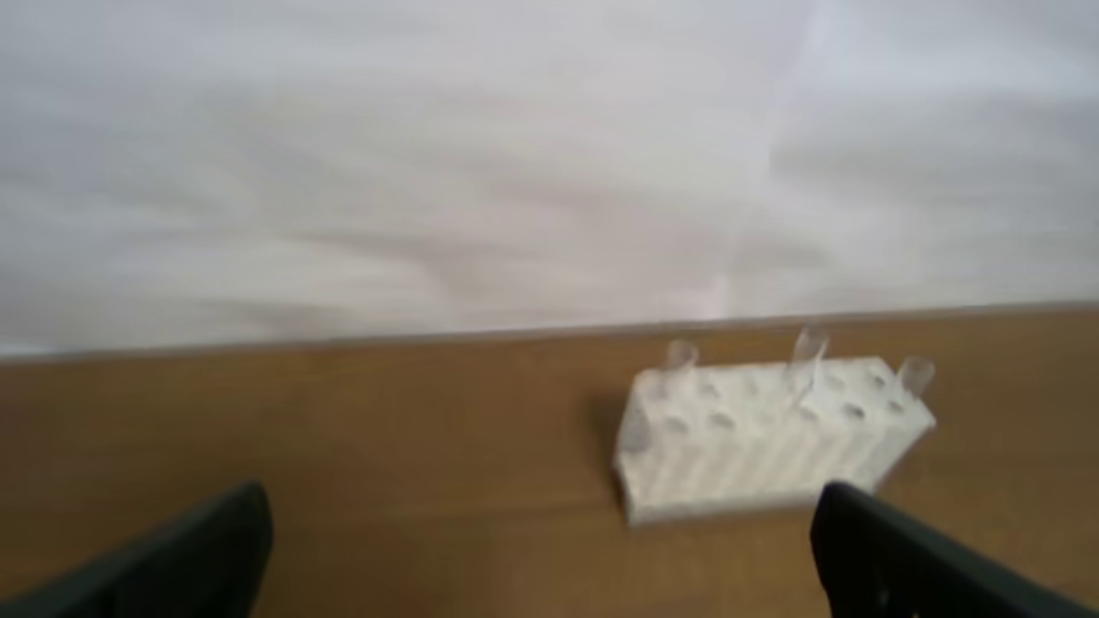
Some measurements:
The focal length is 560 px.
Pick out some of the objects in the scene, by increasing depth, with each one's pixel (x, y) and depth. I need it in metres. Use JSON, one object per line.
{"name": "white test tube rack", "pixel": [704, 440], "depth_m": 0.336}
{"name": "clear plastic tube", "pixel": [916, 373], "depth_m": 0.500}

